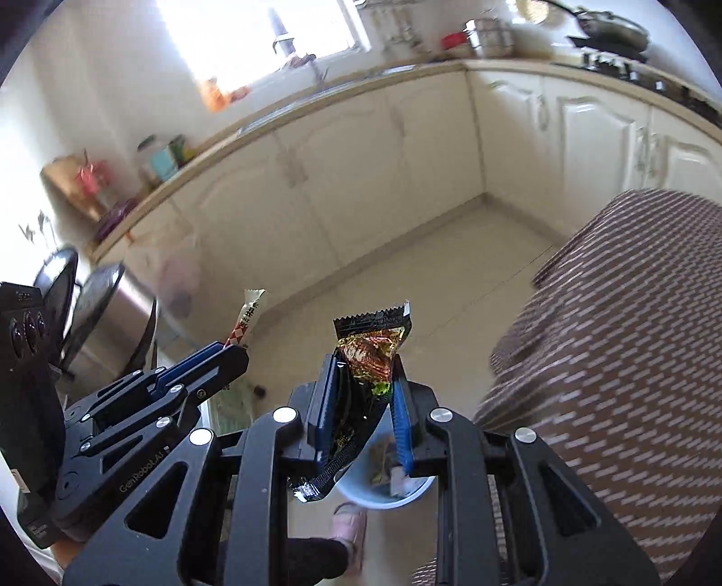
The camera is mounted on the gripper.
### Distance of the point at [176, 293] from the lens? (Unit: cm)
About 79.9 cm

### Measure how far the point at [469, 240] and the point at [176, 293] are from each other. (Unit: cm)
About 122.5 cm

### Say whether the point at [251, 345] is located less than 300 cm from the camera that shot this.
Yes

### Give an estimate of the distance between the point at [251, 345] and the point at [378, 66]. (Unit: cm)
About 164.1 cm

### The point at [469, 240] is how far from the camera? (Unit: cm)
About 120.6 cm

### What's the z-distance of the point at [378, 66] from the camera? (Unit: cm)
About 117.5 cm

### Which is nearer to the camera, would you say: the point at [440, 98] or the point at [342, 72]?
The point at [440, 98]

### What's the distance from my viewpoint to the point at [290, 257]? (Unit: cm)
About 108.8 cm

